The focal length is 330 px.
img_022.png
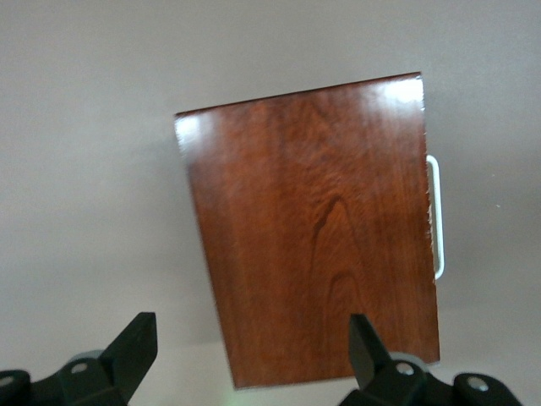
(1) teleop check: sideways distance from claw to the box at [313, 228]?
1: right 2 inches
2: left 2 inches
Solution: 1
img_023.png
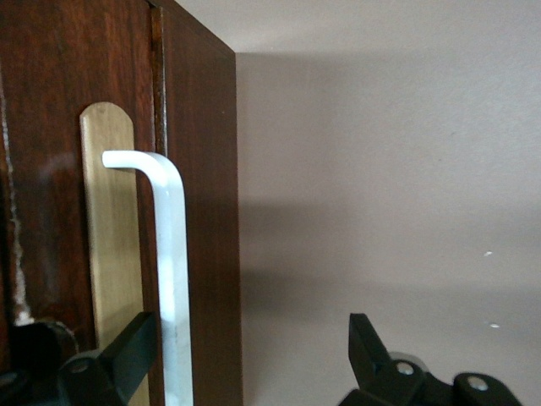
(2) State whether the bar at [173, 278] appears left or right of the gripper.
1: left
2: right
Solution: 1
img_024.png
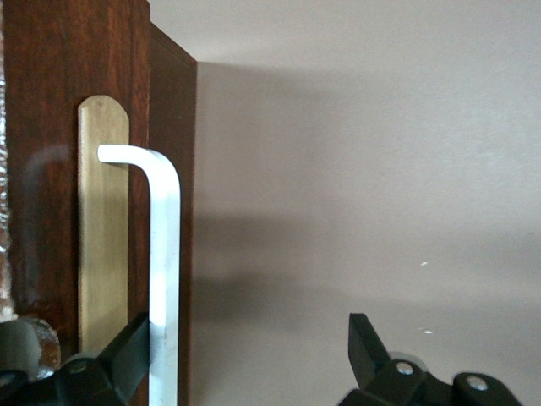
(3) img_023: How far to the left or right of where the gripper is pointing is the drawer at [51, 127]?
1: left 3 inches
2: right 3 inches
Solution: 1
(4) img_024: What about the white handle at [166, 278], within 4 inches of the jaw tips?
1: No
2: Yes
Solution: 2
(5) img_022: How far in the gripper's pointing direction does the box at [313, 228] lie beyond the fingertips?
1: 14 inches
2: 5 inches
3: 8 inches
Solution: 3
